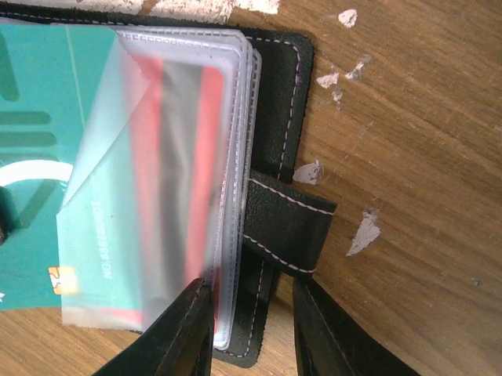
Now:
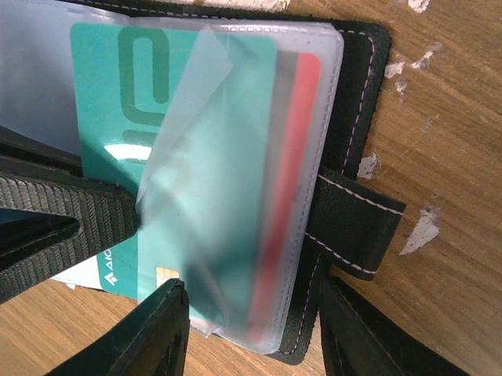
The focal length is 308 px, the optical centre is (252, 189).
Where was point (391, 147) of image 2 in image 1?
[332, 153]
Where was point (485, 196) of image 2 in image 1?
[418, 196]
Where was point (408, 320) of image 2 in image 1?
[358, 318]
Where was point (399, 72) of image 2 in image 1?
[335, 82]
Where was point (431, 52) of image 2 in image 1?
[361, 64]
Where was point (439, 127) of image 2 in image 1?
[374, 133]
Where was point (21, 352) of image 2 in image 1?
out of view
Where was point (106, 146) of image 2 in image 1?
moved
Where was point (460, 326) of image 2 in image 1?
[405, 320]
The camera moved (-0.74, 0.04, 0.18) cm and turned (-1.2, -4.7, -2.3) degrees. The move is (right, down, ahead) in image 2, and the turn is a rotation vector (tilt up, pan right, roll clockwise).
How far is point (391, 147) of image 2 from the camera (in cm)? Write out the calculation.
Match in image 1: (332, 153)
Lens distortion: small
With the camera's turn undone = (332, 153) rotated by (1.2, 4.7, 2.3) degrees = (361, 149)
Disparity in x = 361 − 391 = -30 px
Pixels from centre = 361 − 252 = 109 px
Depth = (focal length × move right − pixels from centre × move ahead) ÷ disparity = (308 × (-0.74) − 109 × 0.18) ÷ (-30) = (-227.92 − 19.62) ÷ (-30) = -247.54 ÷ (-30) = 8.3 cm
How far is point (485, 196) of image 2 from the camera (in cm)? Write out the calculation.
Match in image 1: (418, 196)
Lens distortion: small
With the camera's turn undone = (418, 196) rotated by (1.2, 4.7, 2.3) degrees = (452, 197)
Disparity in x = 452 − 485 = -33 px
Pixels from centre = 452 − 252 = 200 px
Depth = (focal length × move right − pixels from centre × move ahead) ÷ disparity = (308 × (-0.74) − 200 × 0.18) ÷ (-33) = (-227.92 − 36) ÷ (-33) = -263.92 ÷ (-33) = 8.0 cm
